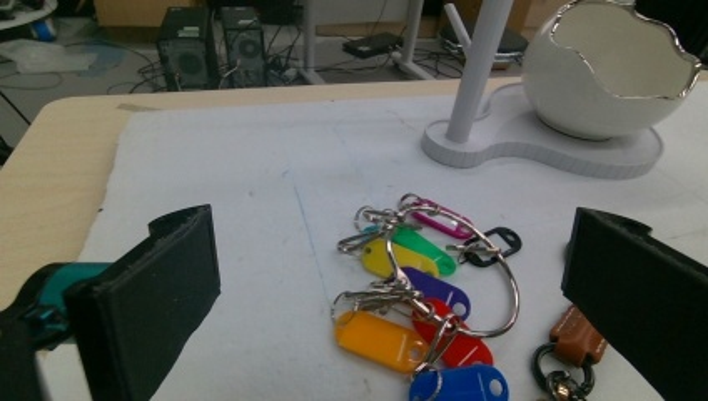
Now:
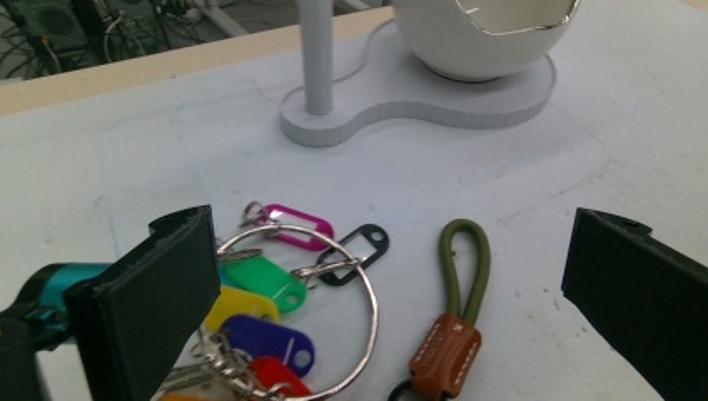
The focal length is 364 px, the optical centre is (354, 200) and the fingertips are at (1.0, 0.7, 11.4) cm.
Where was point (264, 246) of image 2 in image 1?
[418, 227]
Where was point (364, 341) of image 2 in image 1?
[508, 309]
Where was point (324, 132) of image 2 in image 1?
[463, 155]
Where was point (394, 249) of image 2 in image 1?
[525, 251]
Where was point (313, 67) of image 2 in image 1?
[462, 105]
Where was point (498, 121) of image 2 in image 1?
[610, 171]
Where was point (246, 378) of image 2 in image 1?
[427, 304]
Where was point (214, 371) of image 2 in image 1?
[405, 292]
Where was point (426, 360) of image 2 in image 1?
[569, 329]
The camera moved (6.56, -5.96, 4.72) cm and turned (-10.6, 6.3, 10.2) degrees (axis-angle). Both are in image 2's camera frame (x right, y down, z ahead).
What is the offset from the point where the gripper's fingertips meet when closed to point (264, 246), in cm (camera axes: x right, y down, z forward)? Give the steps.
Match in image 1: (418, 227)
Lens distortion: small
With the camera's turn undone = (418, 227) rotated by (10.6, -6.3, -10.2) degrees = (375, 152)
Disparity in x = 375 − 264 = 111 px
Pixels from centre = 375 − 354 = 21 px
Depth = (focal length × move right − pixels from centre × move ahead) / disparity = (364 × 6.56 − 21 × 4.72) / 111 = (2387.84 − 99.12) / 111 = 2288.72 / 111 = 20.6 cm
Right of the camera = (x − centre x) × depth / focal length = (264 − 354) × 20.6 / 364 = -5.1 cm
Down from the camera = (y − centre y) × depth / focal length = (246 − 200) × 20.6 / 364 = 2.6 cm
Offset = (right, down, depth) − fingertips = (-5.1, 2.6, 20.6) − (1.0, 0.7, 11.4) = (-6.1, 1.9, 9.2) cm
Between the fingers? no
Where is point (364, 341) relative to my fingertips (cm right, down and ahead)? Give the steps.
Match in image 1: (508, 309)
Lens distortion: small
With the camera's turn undone = (508, 309) rotated by (10.6, -6.3, -10.2) degrees = (469, 213)
Disparity in y = 213 − 341 = -128 px
Pixels from centre = 213 − 200 = 13 px
Depth = (focal length × move down − pixels from centre × move ahead) / disparity = (364 × (-5.96) − 13 × 4.72) / (-128) = (-2169.44 − 61.36) / (-128) = -2230.8 / (-128) = 17.4 cm
Right of the camera = (x − centre x) × depth / focal length = (364 − 354) × 17.4 / 364 = 0.5 cm
Down from the camera = (y − centre y) × depth / focal length = (341 − 200) × 17.4 / 364 = 6.7 cm
Offset = (right, down, depth) − fingertips = (0.5, 6.7, 17.4) − (1.0, 0.7, 11.4) = (-0.5, 6.0, 6.0) cm
Between the fingers? no
